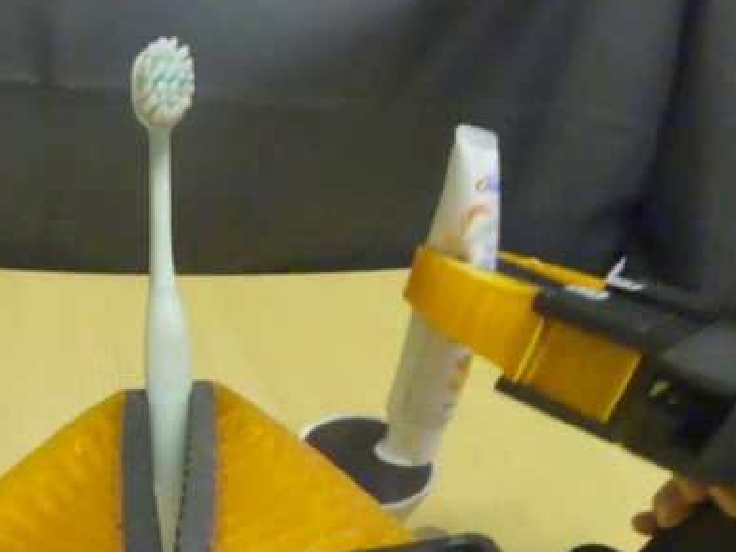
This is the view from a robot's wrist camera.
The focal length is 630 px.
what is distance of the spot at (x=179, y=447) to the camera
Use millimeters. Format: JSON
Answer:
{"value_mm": 125}
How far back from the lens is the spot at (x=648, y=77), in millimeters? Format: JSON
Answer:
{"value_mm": 964}
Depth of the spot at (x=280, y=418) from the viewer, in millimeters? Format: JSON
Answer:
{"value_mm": 515}
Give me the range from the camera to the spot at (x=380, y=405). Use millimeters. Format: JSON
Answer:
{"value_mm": 569}
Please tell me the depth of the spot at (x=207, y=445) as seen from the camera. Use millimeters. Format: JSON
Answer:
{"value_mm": 116}
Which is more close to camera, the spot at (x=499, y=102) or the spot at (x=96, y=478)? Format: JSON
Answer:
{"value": "spot at (x=96, y=478)"}
